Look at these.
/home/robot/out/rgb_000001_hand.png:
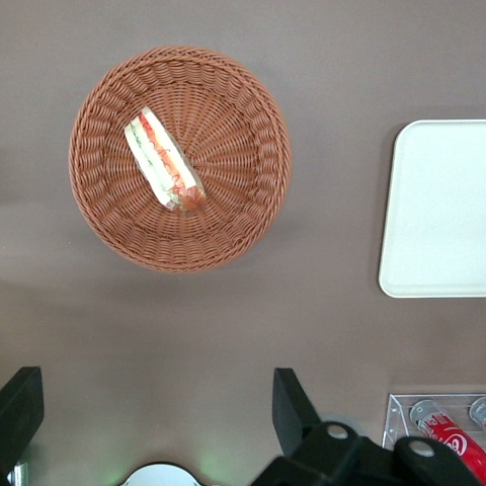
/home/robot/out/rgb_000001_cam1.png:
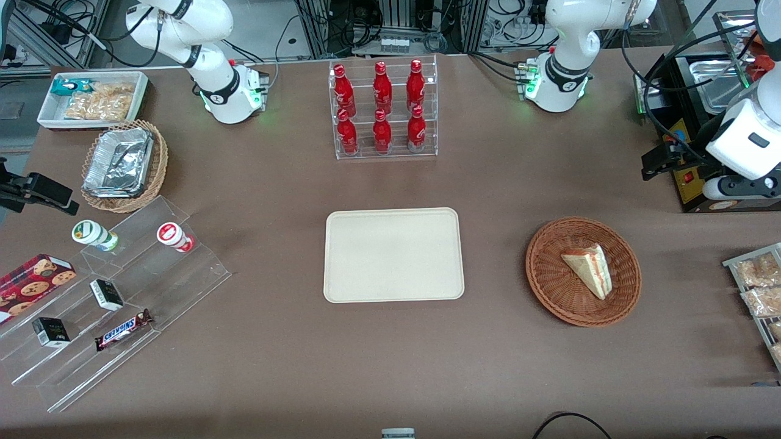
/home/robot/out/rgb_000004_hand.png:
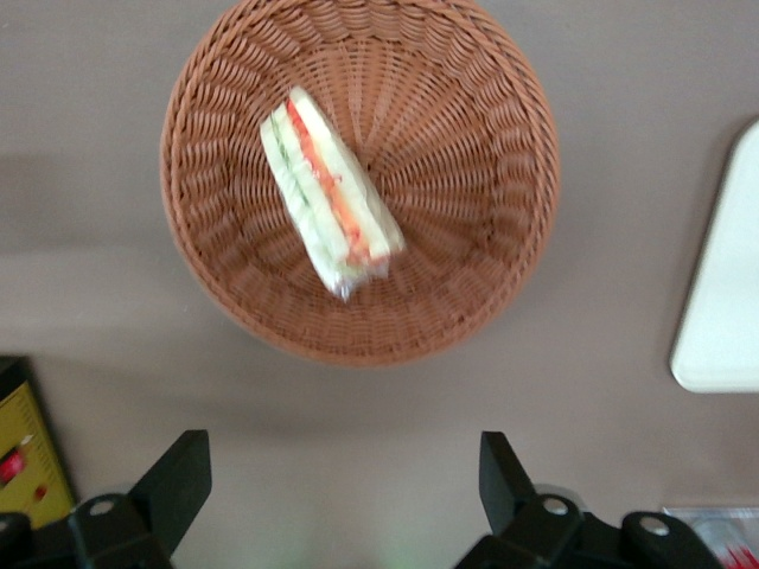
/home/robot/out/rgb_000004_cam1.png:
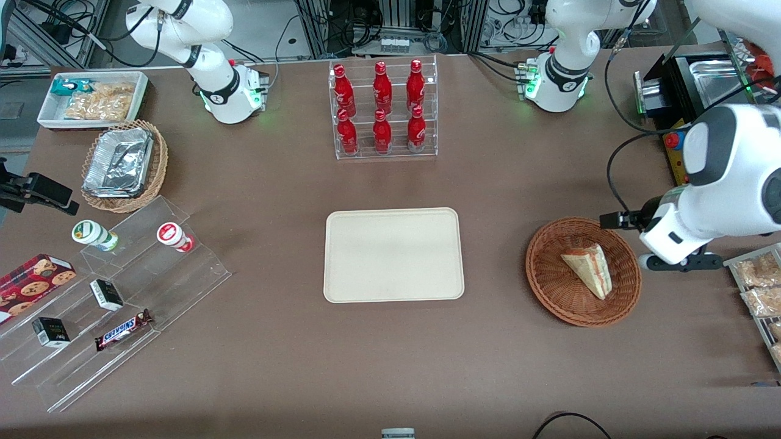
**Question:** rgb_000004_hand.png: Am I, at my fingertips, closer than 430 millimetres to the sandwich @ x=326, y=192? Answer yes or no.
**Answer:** Yes

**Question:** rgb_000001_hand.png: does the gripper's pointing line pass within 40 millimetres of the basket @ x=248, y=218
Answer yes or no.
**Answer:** No

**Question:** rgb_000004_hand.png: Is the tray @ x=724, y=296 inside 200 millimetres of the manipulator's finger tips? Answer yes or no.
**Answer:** No

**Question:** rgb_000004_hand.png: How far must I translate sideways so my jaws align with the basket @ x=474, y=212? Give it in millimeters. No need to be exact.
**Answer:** 91 right

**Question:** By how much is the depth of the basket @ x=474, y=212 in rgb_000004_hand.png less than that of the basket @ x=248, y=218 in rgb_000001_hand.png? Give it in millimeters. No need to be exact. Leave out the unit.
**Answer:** 169

